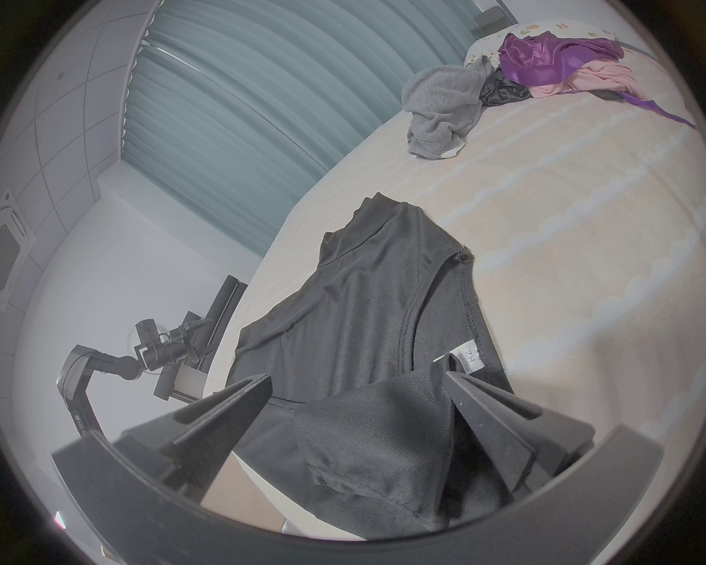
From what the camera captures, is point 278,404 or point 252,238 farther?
point 252,238

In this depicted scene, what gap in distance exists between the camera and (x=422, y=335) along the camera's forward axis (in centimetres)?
14.4

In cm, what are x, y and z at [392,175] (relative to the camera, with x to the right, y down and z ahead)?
(8.3, -21.9, 35.3)

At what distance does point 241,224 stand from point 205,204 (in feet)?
1.658

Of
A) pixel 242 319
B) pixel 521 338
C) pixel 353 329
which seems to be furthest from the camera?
pixel 242 319

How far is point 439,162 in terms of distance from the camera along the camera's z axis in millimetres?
257

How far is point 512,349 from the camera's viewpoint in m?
0.093

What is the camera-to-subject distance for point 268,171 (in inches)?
59.17

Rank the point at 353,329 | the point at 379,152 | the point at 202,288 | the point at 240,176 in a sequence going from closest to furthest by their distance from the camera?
the point at 353,329
the point at 379,152
the point at 240,176
the point at 202,288

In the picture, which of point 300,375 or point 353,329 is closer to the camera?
point 353,329

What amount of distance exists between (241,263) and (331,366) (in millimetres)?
2611

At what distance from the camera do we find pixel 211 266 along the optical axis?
2.038 m

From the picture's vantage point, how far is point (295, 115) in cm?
110.9

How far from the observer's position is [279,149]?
1335mm

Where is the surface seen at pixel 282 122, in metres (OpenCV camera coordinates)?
(-0.540, -1.240, 1.153)

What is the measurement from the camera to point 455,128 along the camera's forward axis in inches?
9.18

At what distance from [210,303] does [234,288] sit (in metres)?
0.350

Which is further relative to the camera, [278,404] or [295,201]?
[295,201]

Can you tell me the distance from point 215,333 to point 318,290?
2.215 meters

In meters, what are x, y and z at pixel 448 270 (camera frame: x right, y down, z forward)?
(0.083, -0.010, 0.155)

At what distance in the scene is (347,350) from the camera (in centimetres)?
18.9

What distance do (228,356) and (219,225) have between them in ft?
7.267

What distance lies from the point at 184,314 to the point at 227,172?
1.620 m
